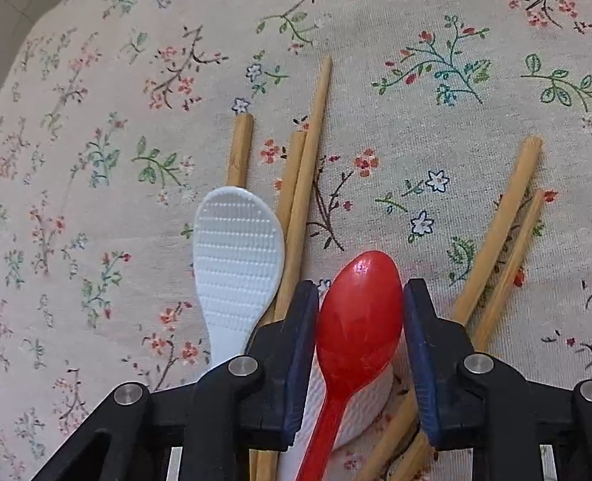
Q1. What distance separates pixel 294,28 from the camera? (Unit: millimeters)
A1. 172 millimeters

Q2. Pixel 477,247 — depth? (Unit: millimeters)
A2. 132 millimeters

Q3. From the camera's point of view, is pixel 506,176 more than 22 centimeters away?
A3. no

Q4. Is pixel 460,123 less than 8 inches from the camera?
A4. yes

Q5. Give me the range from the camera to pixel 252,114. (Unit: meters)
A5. 0.176 meters

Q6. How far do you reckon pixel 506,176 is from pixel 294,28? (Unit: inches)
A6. 4.9 inches

